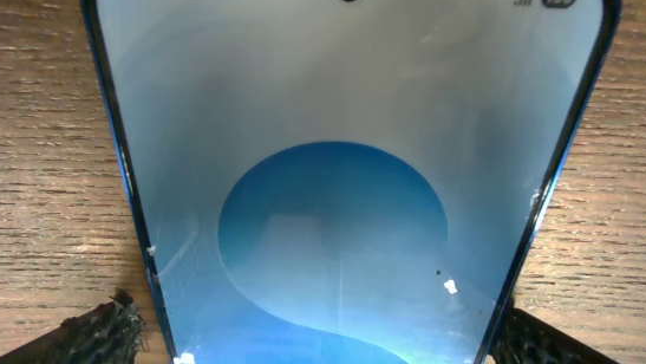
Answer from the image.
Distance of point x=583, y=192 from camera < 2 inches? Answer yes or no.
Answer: No
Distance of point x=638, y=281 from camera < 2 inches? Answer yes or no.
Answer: No
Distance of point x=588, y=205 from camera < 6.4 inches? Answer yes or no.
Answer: Yes
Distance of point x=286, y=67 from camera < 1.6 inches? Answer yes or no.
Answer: No
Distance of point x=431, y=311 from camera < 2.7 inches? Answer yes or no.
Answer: No
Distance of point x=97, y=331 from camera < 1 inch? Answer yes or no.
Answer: No
